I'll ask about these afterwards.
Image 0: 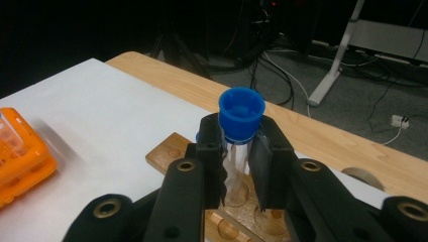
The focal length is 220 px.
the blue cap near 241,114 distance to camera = 7.4 centimetres
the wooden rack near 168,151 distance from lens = 18.1 centimetres
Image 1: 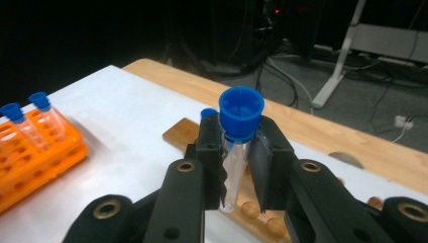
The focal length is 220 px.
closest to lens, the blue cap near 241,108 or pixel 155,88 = The blue cap near 241,108
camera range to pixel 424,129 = 116.6 centimetres
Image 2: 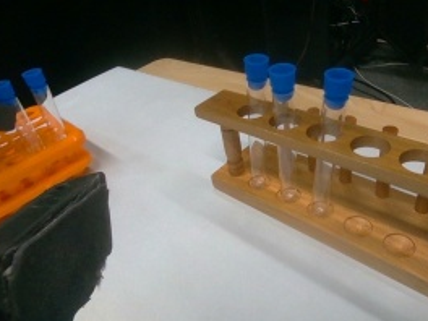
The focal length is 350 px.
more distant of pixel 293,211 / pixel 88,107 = Pixel 88,107
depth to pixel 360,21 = 176.8 centimetres
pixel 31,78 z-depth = 32.1 centimetres
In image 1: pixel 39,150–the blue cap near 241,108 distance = 30.6 centimetres
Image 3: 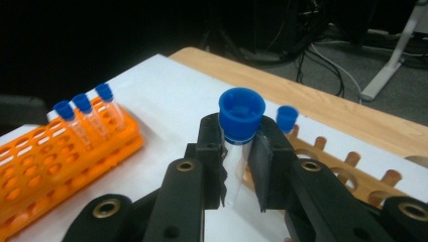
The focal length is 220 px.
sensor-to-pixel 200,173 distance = 6.4 centimetres
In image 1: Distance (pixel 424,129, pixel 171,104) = 142.1 centimetres
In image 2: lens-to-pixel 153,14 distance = 143.4 centimetres
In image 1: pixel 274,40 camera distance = 185.7 centimetres
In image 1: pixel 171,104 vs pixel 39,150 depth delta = 14.3 centimetres
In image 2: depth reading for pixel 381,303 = 20.8 centimetres
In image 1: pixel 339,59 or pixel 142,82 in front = Pixel 142,82
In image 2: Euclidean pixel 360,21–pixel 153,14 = 106.0 centimetres
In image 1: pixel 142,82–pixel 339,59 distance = 139.9 centimetres
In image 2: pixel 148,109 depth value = 48.8 centimetres
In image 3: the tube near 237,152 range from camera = 8.3 centimetres
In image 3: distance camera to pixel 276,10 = 135.7 centimetres
